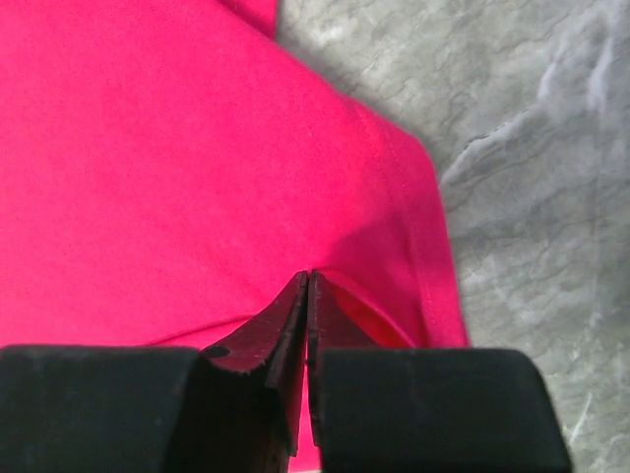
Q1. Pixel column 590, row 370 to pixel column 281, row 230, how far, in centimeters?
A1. 14.7 centimeters.

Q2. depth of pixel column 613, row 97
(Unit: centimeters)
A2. 12.6 centimeters.

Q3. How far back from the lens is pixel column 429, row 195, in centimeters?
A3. 14.2 centimeters.

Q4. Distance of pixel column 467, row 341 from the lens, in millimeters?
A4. 169 millimeters.

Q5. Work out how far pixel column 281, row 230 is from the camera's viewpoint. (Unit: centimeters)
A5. 16.3 centimeters.

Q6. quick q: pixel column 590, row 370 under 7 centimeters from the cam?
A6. No.

